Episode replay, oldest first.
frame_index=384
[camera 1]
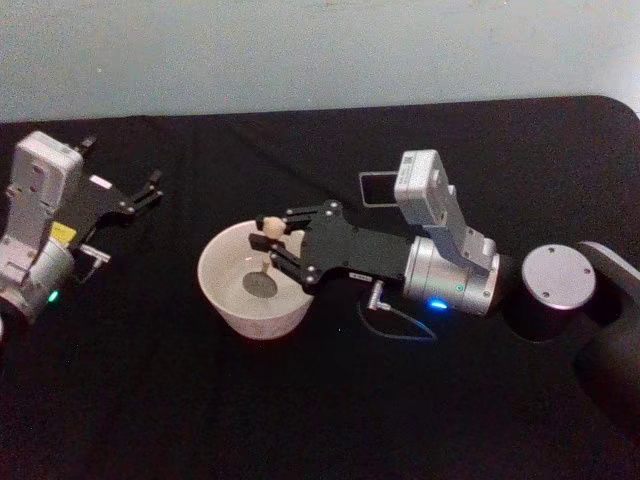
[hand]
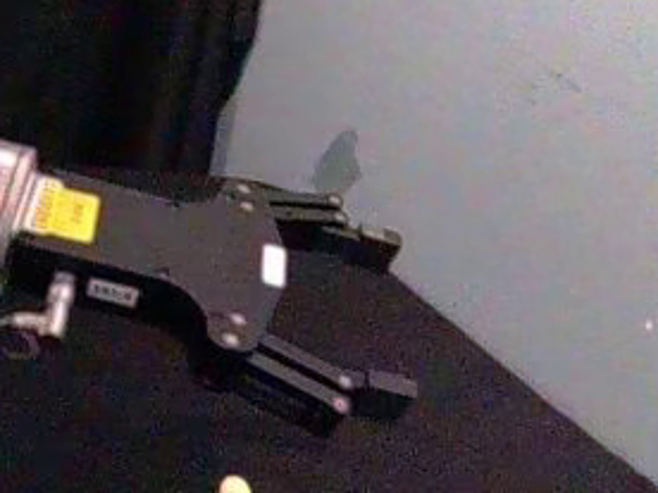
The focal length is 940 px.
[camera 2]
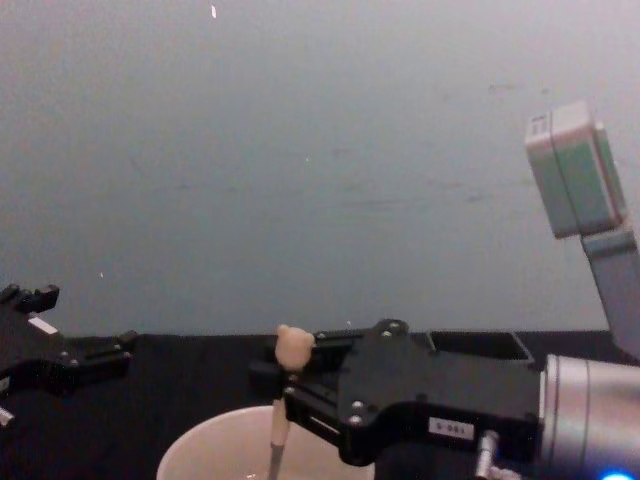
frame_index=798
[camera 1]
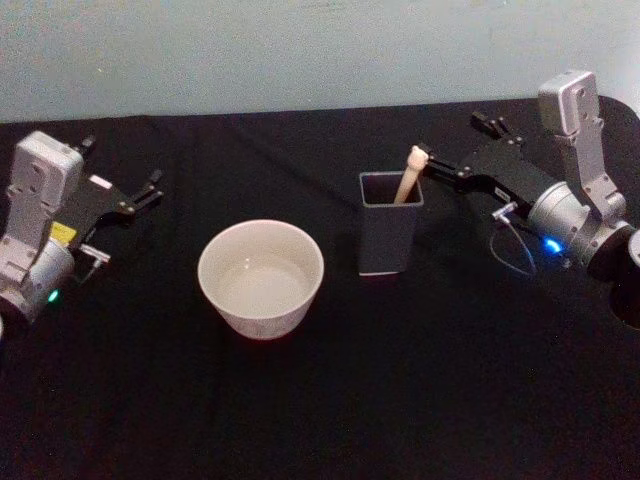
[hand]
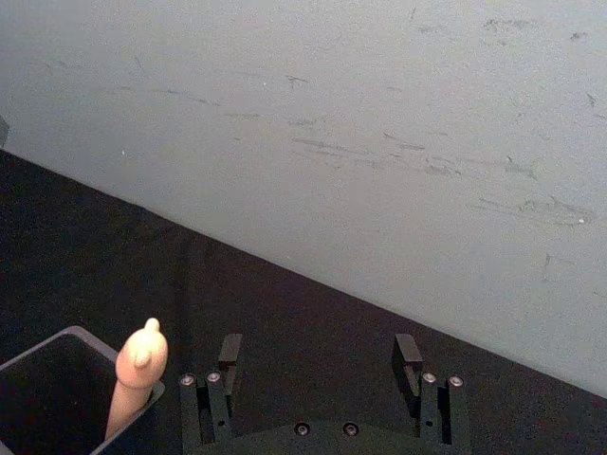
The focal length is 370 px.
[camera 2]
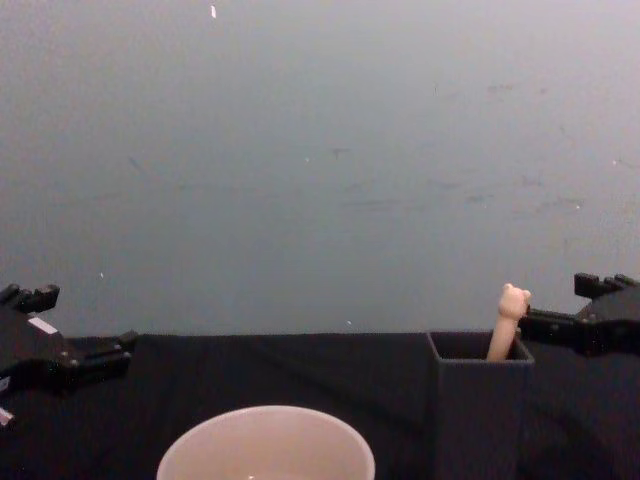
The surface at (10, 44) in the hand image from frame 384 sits 35.1 inches from the camera.
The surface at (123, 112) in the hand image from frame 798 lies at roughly 20.0 inches from the camera.
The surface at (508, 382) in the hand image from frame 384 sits 24.1 inches from the camera.
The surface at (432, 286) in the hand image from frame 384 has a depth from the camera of 27.8 inches.
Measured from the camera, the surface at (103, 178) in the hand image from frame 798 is 23.0 inches away.
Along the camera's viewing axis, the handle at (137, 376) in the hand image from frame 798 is 5.1 inches out.
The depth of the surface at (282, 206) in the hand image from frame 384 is 14.7 inches.
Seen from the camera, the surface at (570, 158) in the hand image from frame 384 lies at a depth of 23.7 inches.
